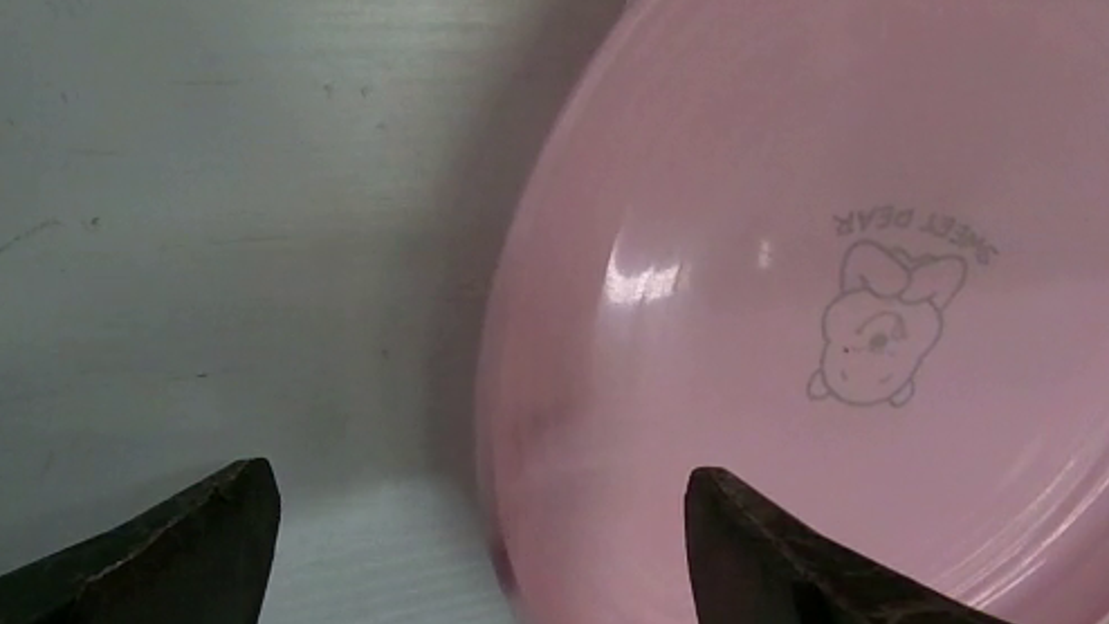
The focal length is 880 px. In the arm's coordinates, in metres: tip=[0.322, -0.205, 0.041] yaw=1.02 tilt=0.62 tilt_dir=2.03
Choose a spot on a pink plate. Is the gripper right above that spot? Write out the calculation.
Pink plate: pixel (876, 236)
Where the gripper would land: (476, 484)
Gap right in the picture: about 0.092 m
Gap up in the picture: about 0.032 m
Picture right, in the arm's axes = (cos(yaw), sin(yaw)) = (cos(1.02), sin(1.02)) = (0.523, 0.852)
Picture up, in the arm's axes = (-sin(yaw), cos(yaw)) = (-0.852, 0.523)
Move = gap right * picture right + gap up * picture up = 0.092 * (0.523, 0.852) + 0.032 * (-0.852, 0.523) = (0.021, 0.095) m
Goal = tip + move = (0.322, -0.205) + (0.021, 0.095) = (0.343, -0.110) m
Distance to move = sqrt(0.021^2 + 0.095^2) = 0.097 m
Lined up (within 0.02 m)? 0.097 >= 0.02, so no
